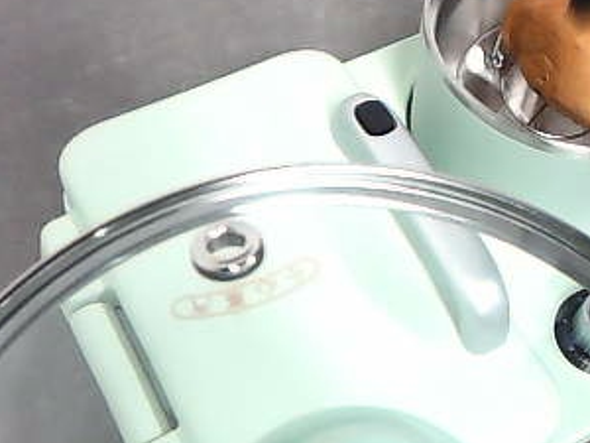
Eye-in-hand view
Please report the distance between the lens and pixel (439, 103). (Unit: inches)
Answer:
Approximately 17.5 inches.
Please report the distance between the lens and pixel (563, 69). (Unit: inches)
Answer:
Approximately 17.6 inches.
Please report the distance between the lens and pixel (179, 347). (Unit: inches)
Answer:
Approximately 16.3 inches.
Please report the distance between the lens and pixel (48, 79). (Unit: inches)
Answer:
Approximately 23.9 inches.
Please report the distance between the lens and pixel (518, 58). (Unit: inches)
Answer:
Approximately 18.6 inches.
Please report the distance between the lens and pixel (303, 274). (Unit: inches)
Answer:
Approximately 17.0 inches.
